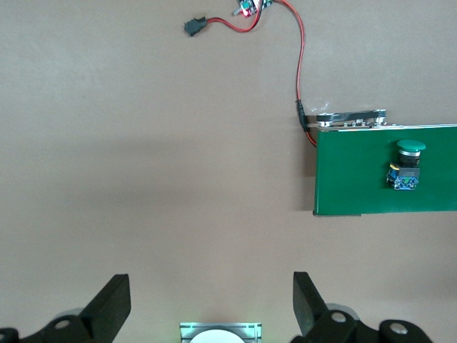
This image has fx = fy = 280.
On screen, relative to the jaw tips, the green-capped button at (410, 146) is higher.
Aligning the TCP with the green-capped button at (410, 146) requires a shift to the right.
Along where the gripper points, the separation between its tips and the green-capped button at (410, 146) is 268 mm.
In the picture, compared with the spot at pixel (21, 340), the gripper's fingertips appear higher.
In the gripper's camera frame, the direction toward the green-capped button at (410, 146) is up.
